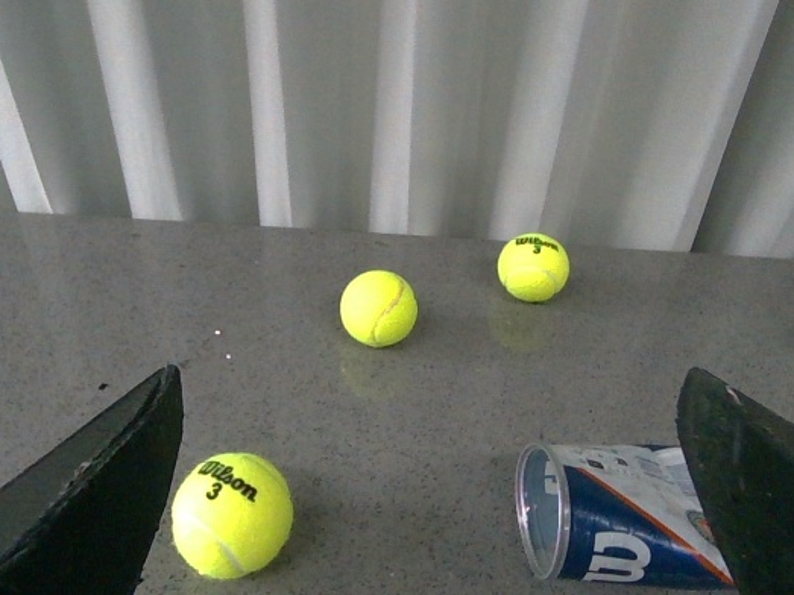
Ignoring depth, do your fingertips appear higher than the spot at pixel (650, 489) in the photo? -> yes
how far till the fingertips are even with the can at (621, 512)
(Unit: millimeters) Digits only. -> 126
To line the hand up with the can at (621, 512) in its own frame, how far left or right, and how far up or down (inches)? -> 4.7 right / 7.6 down
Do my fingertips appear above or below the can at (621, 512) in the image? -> above
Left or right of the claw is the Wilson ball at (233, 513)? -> left
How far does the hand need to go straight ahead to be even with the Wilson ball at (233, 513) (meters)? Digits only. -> 0.133
